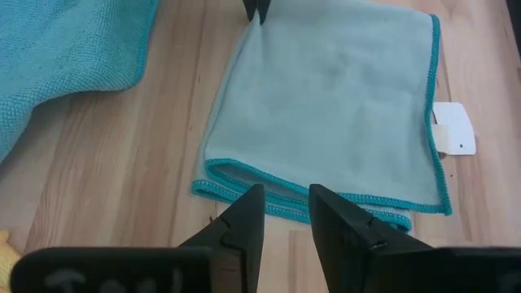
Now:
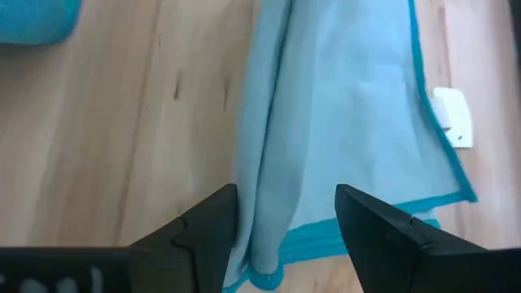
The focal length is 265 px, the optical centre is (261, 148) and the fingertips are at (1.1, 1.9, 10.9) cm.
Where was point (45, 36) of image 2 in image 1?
[125, 84]
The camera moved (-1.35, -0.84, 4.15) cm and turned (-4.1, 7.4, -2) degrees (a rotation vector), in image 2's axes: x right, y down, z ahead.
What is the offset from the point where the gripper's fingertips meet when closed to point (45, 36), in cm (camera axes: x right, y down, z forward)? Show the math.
Same point in image 1: (125, 84)
Lens distortion: small
With the camera's turn undone = (125, 84) rotated by (4.1, -7.4, 2) degrees = (78, 52)
Parallax in x = 78 - 45 = 33 px
Pixels from centre = 78 - 261 = -183 px
Depth = (focal length * move right - pixels from centre * move ahead) / parallax = (265 * (-1.35) - (-183) * 4.15) / 33 = (-357.75 - (-759.45)) / 33 = 401.7 / 33 = 12.2 cm
Right of the camera: about -10.1 cm
Down from the camera: about -5.2 cm
Offset = (right, down, depth) - fingertips = (-10.1, -5.2, 12.2) - (1.1, 1.9, 10.9) = (-11.2, -7.1, 1.3) cm
Between the fingers? no
